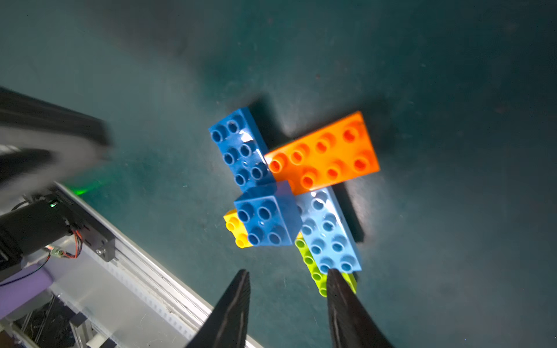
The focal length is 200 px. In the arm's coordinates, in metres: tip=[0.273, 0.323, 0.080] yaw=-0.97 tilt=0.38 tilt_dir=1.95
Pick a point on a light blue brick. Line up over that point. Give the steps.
Light blue brick: at (327, 236)
Spot straight below the gripper: (301, 234)
Error right in the picture ≈ 0.015 m
Error up in the picture ≈ -0.008 m
Picture right, in the arm's axes = (cos(yaw), sin(yaw)) = (cos(-0.97), sin(-0.97)) = (0.565, -0.825)
Picture up, in the arm's axes = (-sin(yaw), cos(yaw)) = (0.825, 0.565)
Move = error right * picture right + error up * picture up = 0.015 * (0.565, -0.825) + (-0.008) * (0.825, 0.565) = (0.002, -0.017) m
New position = tip + move = (0.273, 0.323) + (0.002, -0.017) = (0.275, 0.306) m
Length of the move = sqrt(0.002^2 + (-0.017)^2) = 0.017 m
Lined up before the move (within 0.02 m)? 0.017 < 0.02, so yes
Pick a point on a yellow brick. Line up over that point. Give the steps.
Yellow brick: at (235, 226)
Spot straight below the gripper: (301, 234)
Error right in the picture ≈ -0.061 m
Error up in the picture ≈ -0.019 m (as if seen from straight overhead; perspective puts the point's pixel above the landing spot)
Picture right, in the arm's axes = (cos(yaw), sin(yaw)) = (cos(-0.97), sin(-0.97)) = (0.565, -0.825)
Picture up, in the arm's axes = (-sin(yaw), cos(yaw)) = (0.825, 0.565)
Move = error right * picture right + error up * picture up = -0.061 * (0.565, -0.825) + (-0.019) * (0.825, 0.565) = (-0.050, 0.040) m
New position = tip + move = (0.273, 0.323) + (-0.050, 0.040) = (0.223, 0.363) m
Length of the move = sqrt((-0.050)^2 + 0.040^2) = 0.064 m
Lined up before the move (within 0.02 m)? 0.064 >= 0.02, so no
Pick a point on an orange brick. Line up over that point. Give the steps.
Orange brick: at (331, 156)
Spot straight below the gripper: (301, 234)
Error right in the picture ≈ 0.013 m
Error up in the picture ≈ 0.048 m
Picture right, in the arm's axes = (cos(yaw), sin(yaw)) = (cos(-0.97), sin(-0.97)) = (0.565, -0.825)
Picture up, in the arm's axes = (-sin(yaw), cos(yaw)) = (0.825, 0.565)
Move = error right * picture right + error up * picture up = 0.013 * (0.565, -0.825) + 0.048 * (0.825, 0.565) = (0.047, 0.016) m
New position = tip + move = (0.273, 0.323) + (0.047, 0.016) = (0.320, 0.339) m
Length of the move = sqrt(0.047^2 + 0.016^2) = 0.050 m
Lined up before the move (within 0.02 m)? 0.050 >= 0.02, so no
